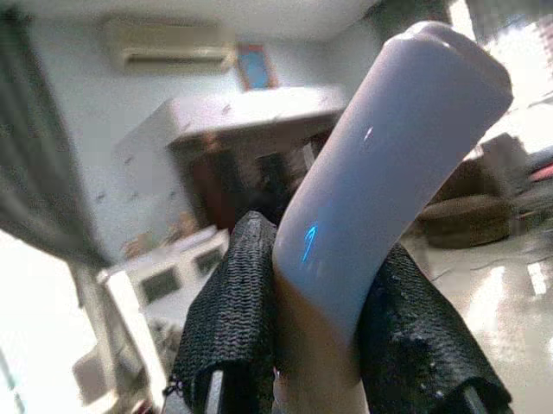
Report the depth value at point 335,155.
around 0.067 m

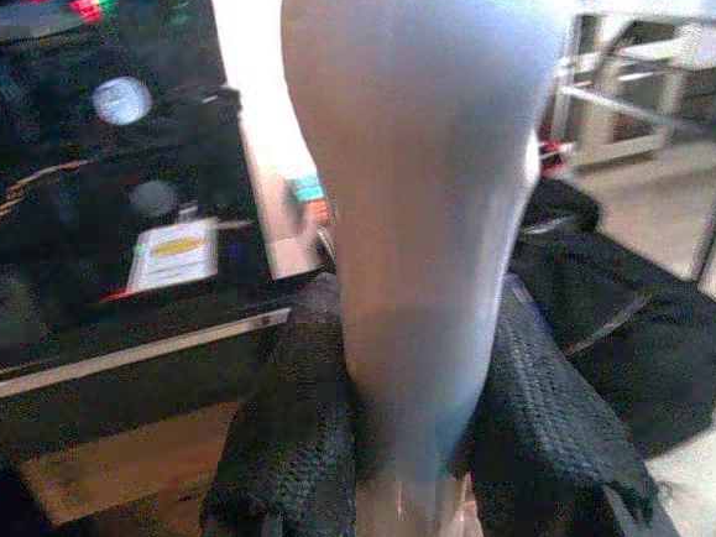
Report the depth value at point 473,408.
around 0.068 m

